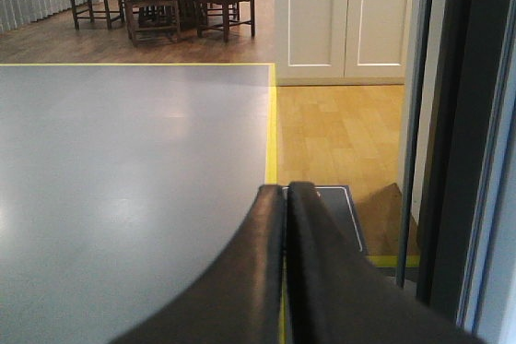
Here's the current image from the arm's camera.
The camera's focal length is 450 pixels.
side-to-side offset of the fridge from fingertips
(in meters) About 0.23 m to the right, I think.
How much farther forward along the tool axis is the fridge than the fingertips (meters)? Roughly 0.28 m ahead of the tips.
